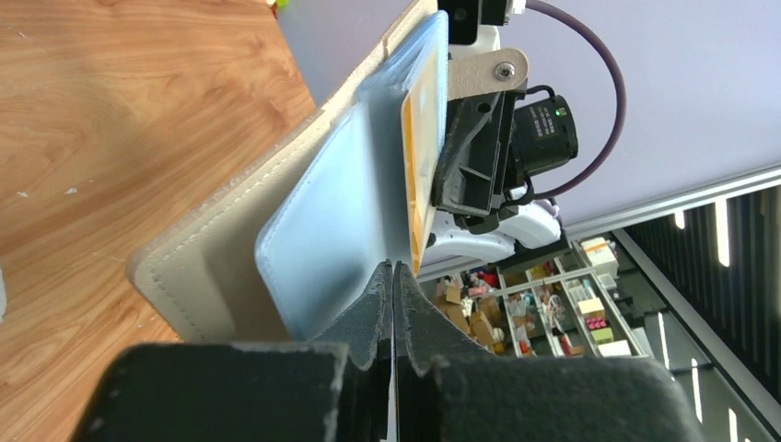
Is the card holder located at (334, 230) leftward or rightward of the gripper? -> left
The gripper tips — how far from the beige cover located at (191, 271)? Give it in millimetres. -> 82
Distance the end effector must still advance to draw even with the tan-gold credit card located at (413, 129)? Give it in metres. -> 0.029
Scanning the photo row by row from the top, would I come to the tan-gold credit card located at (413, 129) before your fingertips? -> yes
